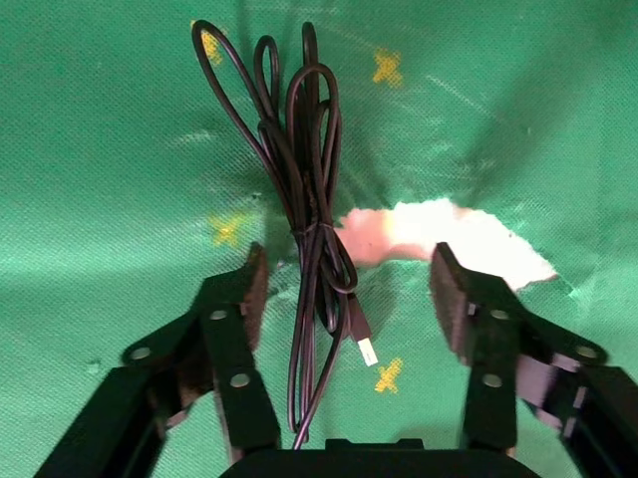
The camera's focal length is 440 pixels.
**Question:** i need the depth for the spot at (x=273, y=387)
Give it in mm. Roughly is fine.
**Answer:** approximately 177mm

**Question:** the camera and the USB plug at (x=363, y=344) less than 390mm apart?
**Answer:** yes

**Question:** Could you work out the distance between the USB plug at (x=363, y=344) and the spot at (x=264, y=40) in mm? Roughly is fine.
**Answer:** approximately 122mm

